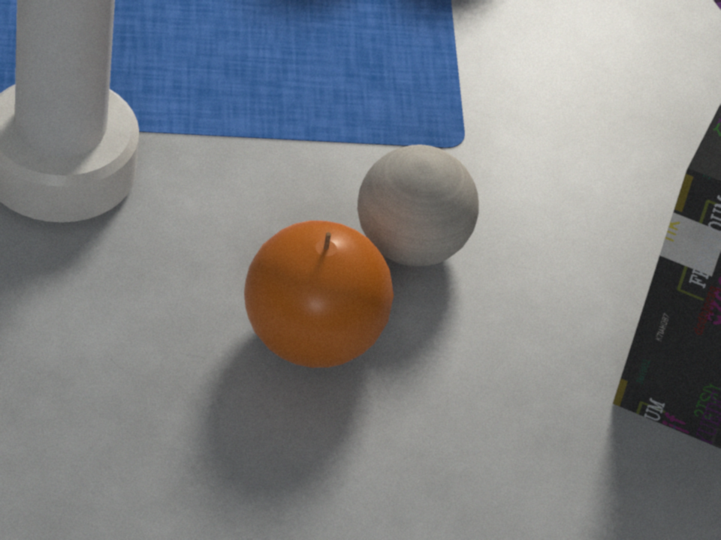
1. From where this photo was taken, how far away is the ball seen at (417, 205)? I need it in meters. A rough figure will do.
1.2 m
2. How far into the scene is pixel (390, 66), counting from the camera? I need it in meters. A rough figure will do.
1.4 m
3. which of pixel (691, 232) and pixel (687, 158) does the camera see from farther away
pixel (687, 158)
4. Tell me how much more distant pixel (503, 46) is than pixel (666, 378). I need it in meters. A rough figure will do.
0.2 m
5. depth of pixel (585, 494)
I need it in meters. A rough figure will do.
1.2 m
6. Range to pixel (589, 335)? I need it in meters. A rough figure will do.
1.3 m
